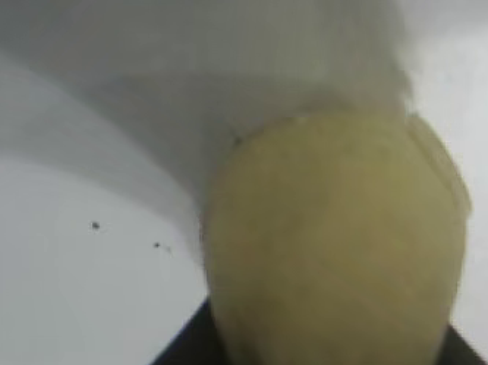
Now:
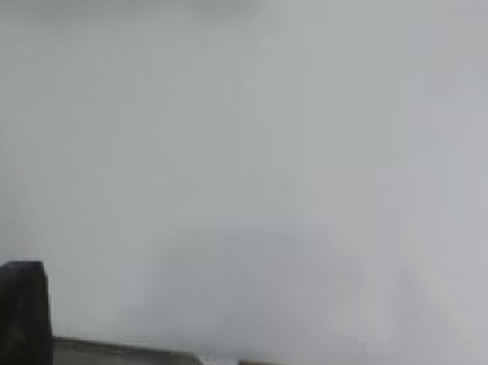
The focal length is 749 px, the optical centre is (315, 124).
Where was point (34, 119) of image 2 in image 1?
out of view
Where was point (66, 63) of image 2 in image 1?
out of view
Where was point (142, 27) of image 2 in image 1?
out of view
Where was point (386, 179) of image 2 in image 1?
out of view
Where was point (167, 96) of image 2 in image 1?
out of view
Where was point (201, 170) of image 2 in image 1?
out of view
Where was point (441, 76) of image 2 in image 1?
out of view
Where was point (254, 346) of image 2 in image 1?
out of view
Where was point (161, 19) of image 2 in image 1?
out of view
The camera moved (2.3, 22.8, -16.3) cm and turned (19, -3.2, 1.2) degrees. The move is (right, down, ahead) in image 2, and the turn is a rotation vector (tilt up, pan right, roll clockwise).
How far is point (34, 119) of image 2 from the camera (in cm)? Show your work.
In image 1: out of view, so can't triangulate
Depth ≈ 31.6 cm
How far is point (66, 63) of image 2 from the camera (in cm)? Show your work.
In image 1: out of view, so can't triangulate
Depth ≈ 31.3 cm
